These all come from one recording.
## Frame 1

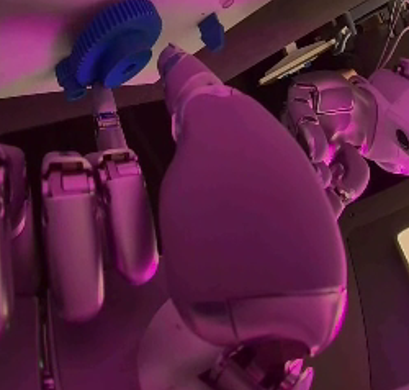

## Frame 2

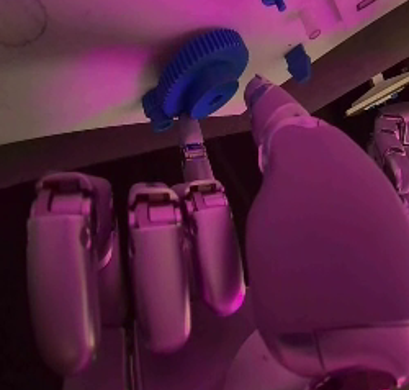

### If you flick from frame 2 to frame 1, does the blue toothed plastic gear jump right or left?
left

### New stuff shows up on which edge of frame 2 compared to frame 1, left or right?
left

